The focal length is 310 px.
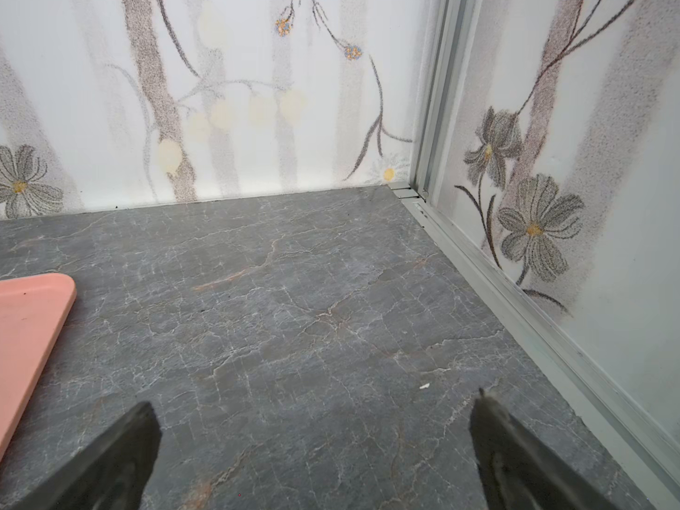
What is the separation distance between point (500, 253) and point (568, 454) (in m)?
0.241

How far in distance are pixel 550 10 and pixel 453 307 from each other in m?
0.280

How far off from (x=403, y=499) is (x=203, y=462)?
118 millimetres

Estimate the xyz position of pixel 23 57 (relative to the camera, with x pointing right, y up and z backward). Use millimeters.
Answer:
(-378, 221, -333)

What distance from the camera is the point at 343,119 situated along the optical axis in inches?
18.75

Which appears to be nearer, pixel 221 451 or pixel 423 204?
pixel 221 451

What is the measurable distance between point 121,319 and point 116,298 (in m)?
0.031

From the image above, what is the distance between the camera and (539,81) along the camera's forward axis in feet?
1.081

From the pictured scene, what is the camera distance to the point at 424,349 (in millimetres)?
263

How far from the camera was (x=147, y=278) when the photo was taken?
30.4 centimetres

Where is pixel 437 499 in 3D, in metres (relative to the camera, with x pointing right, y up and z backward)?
(0.053, -0.127, -0.187)

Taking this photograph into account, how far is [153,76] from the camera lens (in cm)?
37.9

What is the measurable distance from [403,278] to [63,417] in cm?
29.1

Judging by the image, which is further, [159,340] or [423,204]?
[423,204]

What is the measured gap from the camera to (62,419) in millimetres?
198

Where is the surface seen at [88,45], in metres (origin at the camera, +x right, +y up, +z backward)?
(-0.305, 0.238, -0.346)

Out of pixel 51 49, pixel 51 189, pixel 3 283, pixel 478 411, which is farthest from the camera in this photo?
pixel 51 189

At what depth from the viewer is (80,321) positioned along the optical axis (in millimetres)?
259

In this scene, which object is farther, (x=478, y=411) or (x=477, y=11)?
(x=477, y=11)

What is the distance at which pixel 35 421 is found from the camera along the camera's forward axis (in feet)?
0.640

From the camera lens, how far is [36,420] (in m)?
0.196

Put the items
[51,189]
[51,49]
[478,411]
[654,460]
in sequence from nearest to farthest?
[478,411] → [654,460] → [51,49] → [51,189]

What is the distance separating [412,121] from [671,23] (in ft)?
0.998
